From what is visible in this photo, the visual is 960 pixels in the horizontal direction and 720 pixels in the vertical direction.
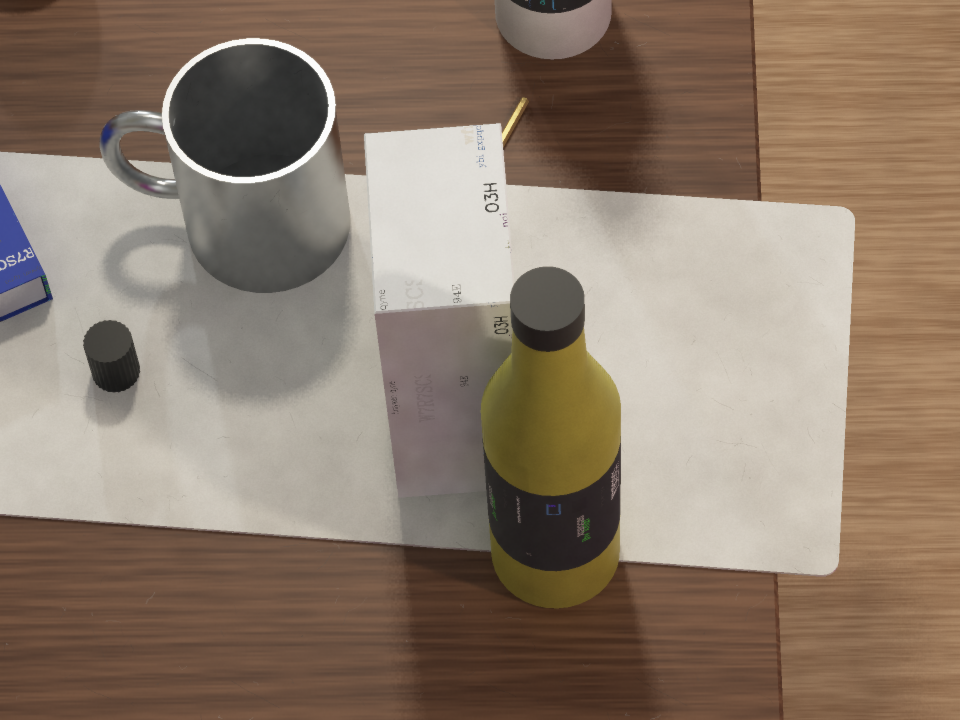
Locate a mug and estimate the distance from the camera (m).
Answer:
(248,135), 1.533 m

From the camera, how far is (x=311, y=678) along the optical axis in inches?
55.76

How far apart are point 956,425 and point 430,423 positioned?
893 mm

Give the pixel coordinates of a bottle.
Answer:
(552,450)

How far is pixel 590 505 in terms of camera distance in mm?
1345

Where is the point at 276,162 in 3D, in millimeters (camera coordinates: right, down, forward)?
(-102, -99, 1548)

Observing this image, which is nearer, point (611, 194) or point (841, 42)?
point (611, 194)

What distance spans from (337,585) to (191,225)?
0.193 m

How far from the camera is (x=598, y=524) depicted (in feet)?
4.486

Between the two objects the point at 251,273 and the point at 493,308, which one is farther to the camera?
the point at 251,273

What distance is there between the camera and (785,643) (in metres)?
2.133

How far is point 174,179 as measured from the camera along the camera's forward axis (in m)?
1.517

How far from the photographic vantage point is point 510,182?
1.544 metres

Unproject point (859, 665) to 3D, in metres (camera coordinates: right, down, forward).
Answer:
(0.260, 0.209, 2.123)

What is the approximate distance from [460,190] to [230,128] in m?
0.224

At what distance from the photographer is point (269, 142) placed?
1541 millimetres

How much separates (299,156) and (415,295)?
256mm

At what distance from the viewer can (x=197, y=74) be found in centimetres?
147.0

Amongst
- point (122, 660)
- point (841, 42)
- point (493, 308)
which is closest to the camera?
point (493, 308)
